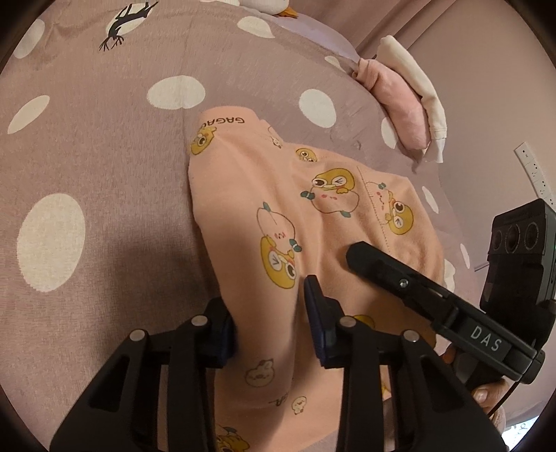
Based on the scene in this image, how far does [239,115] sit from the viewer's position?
0.423 feet

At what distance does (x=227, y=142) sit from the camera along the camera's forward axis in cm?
11.5

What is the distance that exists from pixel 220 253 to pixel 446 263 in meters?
0.390

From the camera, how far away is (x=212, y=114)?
12.6cm

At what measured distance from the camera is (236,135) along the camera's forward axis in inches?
4.66

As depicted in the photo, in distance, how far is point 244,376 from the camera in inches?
3.04

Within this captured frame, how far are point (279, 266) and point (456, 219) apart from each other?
0.621 metres

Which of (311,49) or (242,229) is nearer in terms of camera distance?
(242,229)

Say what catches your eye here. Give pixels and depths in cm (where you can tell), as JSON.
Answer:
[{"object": "wall socket strip", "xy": [535, 170]}, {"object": "peach small garment", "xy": [278, 195], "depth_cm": 12.5}, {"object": "mauve polka-dot bedspread", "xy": [87, 139]}]

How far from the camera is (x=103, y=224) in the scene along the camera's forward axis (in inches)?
3.96

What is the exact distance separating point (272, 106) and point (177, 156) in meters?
0.146

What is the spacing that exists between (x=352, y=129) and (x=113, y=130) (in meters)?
0.320

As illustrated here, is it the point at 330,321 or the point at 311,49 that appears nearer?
the point at 330,321

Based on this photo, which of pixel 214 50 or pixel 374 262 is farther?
pixel 214 50

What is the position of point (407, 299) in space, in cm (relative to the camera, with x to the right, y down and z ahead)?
(7.1, 4.0, 9.7)

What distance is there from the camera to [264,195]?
0.378ft

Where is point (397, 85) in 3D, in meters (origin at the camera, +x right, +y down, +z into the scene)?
(0.226, -0.269, 0.290)

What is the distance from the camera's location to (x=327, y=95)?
28.2 cm
